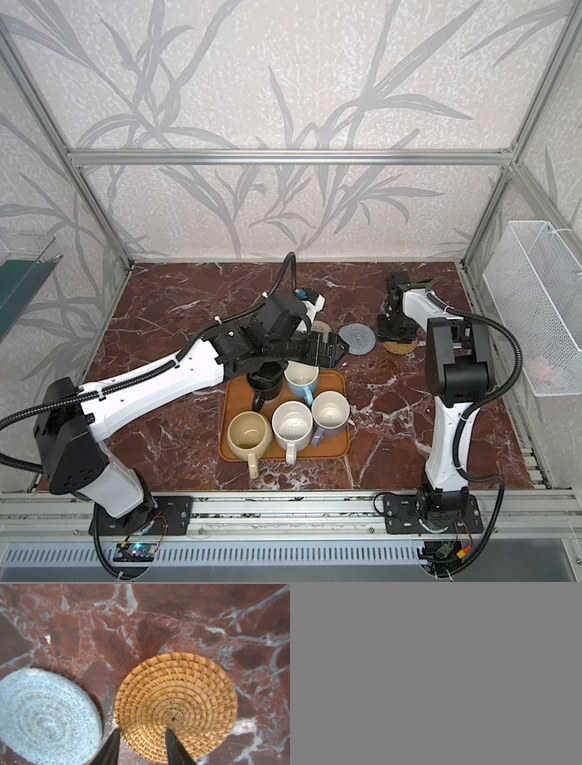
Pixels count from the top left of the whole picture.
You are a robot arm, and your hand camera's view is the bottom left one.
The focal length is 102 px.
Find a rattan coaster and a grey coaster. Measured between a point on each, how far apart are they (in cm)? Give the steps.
Rattan coaster: at (177, 706), depth ~ 9.0 cm
Grey coaster: at (47, 717), depth ~ 9.5 cm
Difference in the image plane ~ 12.0 cm
Depth difference = 9.5 - 9.0 = 0.5 cm
Straight-line distance = sqrt(difference in the image plane**2 + depth difference**2) = sqrt(12.0**2 + 0.5**2) = 12.0 cm
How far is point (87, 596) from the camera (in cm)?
7.3
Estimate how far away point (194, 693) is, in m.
0.084
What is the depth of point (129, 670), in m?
0.086
